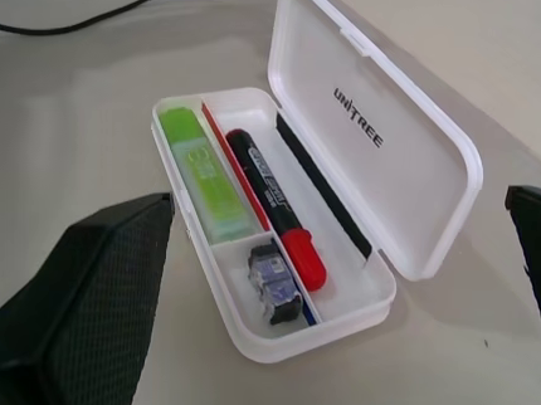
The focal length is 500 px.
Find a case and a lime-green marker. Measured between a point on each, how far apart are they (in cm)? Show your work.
Case: pixel (376, 170), depth ≈ 26.6 cm
Lime-green marker: pixel (225, 220), depth ≈ 27.1 cm
Gap in the image plane ≈ 8.6 cm
Depth gap = 27.1 - 26.6 = 0.5 cm
Total distance = √(gap in the image plane² + depth gap²) = √(8.6² + 0.5²) = 8.6 cm
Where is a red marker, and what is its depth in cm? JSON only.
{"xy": [295, 238], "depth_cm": 26.3}
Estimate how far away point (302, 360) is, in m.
0.23
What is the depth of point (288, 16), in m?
0.32
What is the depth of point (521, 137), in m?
0.40
